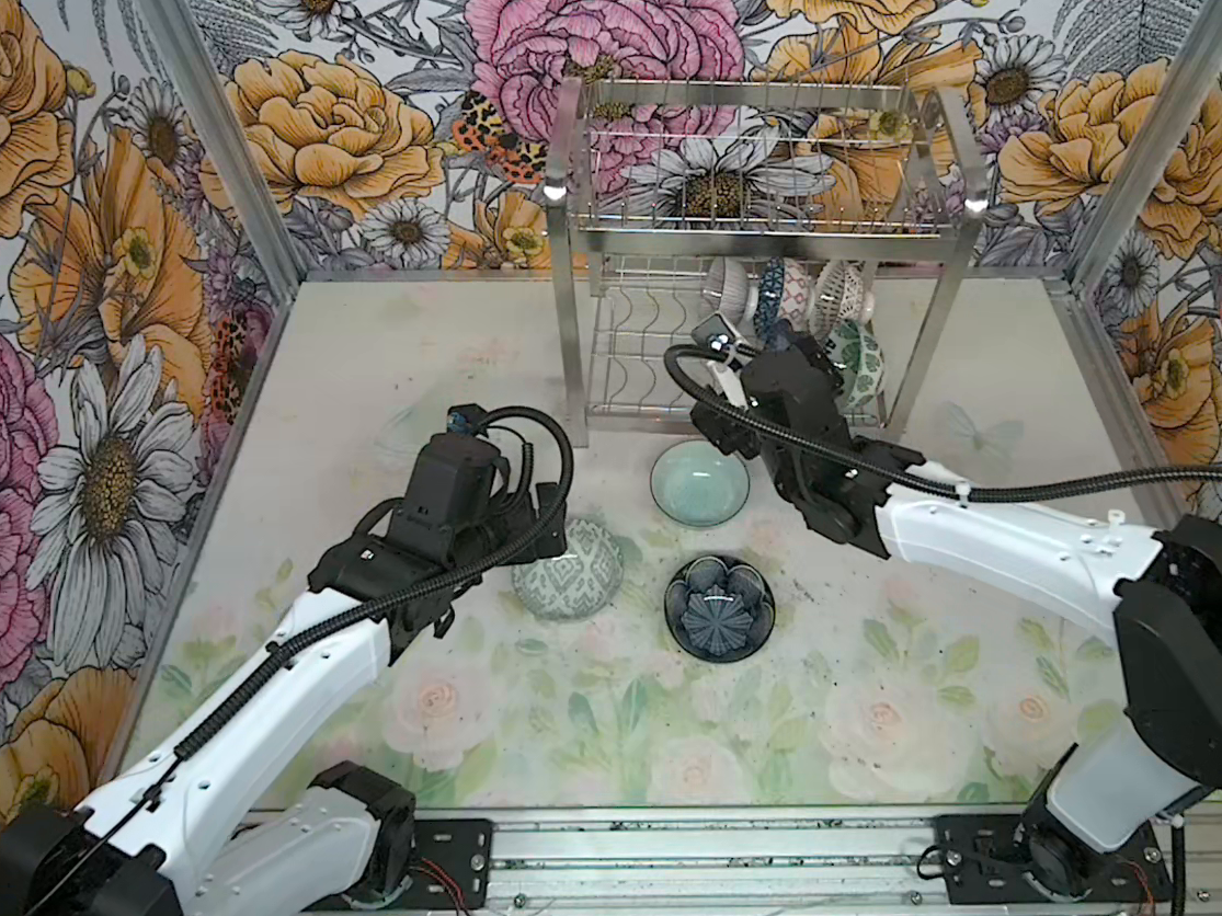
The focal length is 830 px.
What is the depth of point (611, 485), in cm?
100.3
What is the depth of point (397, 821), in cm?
66.0
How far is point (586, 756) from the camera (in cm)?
81.4
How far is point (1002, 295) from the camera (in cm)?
123.7
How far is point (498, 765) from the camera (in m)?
0.81
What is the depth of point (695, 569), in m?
0.88
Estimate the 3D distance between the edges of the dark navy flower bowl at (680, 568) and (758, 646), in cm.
11.3
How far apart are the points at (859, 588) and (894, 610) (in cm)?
4.3
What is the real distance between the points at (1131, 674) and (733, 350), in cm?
36.7
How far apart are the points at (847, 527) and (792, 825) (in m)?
0.35
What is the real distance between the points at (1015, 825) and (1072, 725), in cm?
12.6
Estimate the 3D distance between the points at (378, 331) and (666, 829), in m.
0.72
